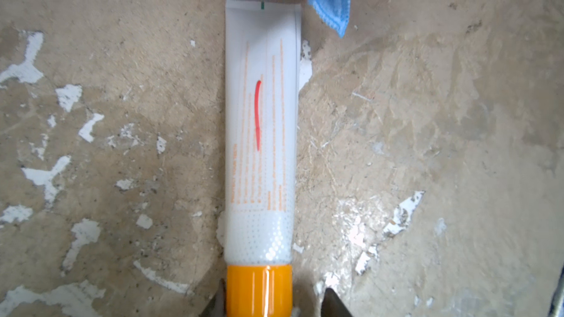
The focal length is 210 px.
Q: Plotting raw top-origin pixel (x, y) centers on a standard y-up chart, which point sits nearer the chart's top, the orange cap at 260,285 or the tube at 262,25?
[a] the orange cap [b] the tube
A: a
Q: Using screen coordinates where y increases downward, is the dy needed to move a cursor from the tube at 262,25 to the orange cap at 260,285 positive or negative?
[a] positive [b] negative
A: a
